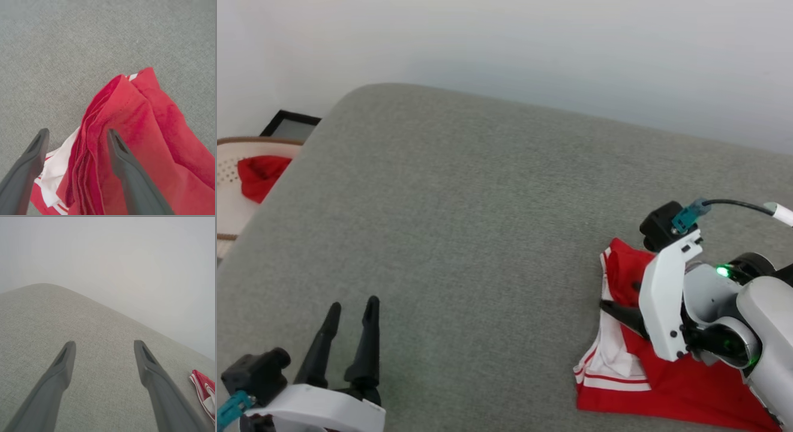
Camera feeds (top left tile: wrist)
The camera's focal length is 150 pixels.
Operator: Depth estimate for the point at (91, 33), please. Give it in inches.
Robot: 7.9 inches
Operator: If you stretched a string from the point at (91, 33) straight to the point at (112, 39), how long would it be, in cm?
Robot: 3.0 centimeters
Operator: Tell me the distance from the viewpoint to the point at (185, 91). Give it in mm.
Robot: 180 millimeters
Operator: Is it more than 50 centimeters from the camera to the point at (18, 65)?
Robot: no
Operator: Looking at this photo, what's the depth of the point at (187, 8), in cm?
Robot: 21.3 centimeters
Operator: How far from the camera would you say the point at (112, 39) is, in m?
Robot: 0.198 meters
